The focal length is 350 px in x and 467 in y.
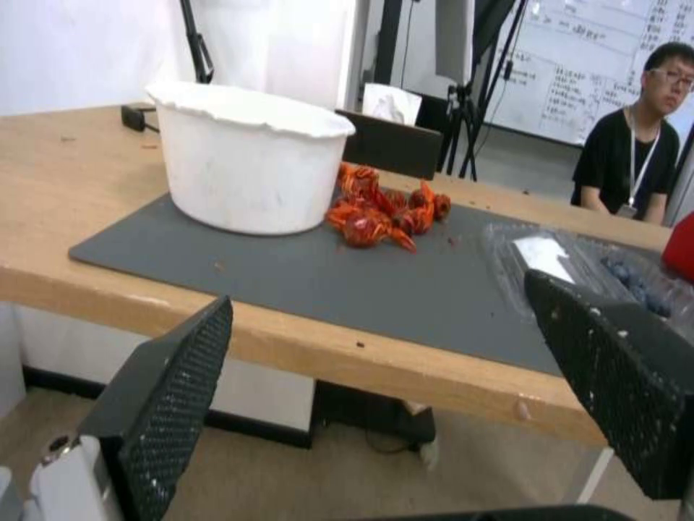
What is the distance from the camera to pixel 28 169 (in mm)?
402

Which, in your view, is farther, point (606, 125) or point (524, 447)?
point (606, 125)

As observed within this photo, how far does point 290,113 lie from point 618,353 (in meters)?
0.488

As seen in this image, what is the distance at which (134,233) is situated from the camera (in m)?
0.328

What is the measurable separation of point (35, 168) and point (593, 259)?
68.4 cm

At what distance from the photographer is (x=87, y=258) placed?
0.280 m

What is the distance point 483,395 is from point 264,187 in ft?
0.779

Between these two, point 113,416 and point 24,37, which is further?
point 24,37

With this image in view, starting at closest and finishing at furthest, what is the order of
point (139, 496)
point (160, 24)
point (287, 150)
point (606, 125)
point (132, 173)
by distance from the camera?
point (139, 496) < point (287, 150) < point (132, 173) < point (160, 24) < point (606, 125)

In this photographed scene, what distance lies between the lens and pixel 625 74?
97.61 inches

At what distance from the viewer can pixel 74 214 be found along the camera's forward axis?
338 millimetres

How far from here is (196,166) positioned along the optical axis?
341 mm

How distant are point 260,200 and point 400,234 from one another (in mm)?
162

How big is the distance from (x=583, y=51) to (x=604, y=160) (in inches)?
37.35

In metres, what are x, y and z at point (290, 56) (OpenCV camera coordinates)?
(-0.129, -0.351, 0.792)

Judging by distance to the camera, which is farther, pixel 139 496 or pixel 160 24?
pixel 160 24

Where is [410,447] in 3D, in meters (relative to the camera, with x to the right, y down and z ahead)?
(0.232, 0.504, 1.279)

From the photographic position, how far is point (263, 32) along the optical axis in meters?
0.796

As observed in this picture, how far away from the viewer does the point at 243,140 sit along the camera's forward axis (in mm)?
319

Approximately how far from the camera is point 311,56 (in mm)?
788

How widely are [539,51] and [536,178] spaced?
2.782ft

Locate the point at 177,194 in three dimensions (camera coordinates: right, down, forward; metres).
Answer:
(-0.182, -0.055, 0.374)

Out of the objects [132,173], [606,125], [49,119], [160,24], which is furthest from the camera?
[606,125]
